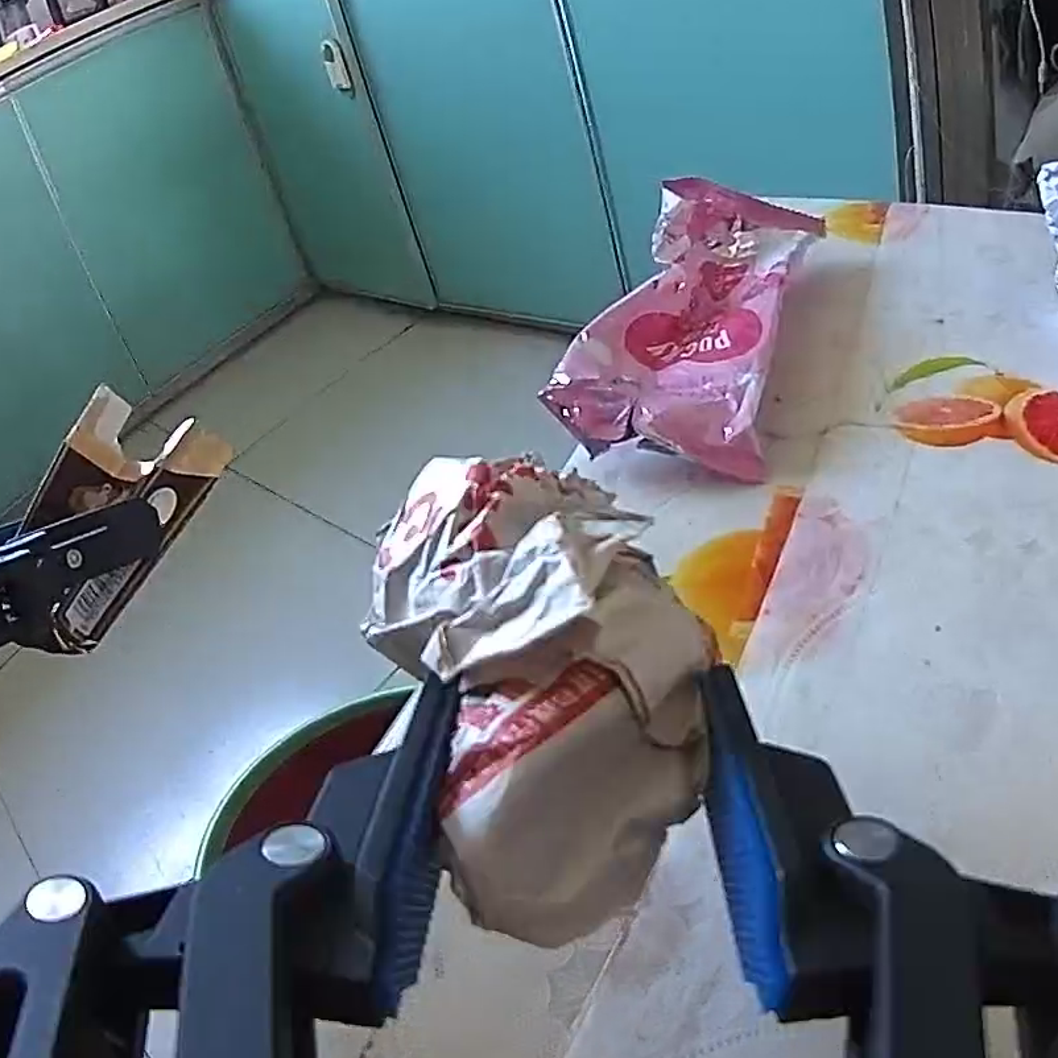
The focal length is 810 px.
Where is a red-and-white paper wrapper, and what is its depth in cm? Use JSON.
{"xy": [517, 589], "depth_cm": 11.5}
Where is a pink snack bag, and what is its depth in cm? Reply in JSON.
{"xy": [670, 368], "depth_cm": 28.3}
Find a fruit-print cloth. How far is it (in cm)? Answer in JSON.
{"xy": [1030, 660], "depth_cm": 18.1}
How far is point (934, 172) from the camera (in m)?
0.513
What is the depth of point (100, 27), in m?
1.113
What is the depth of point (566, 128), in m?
0.991
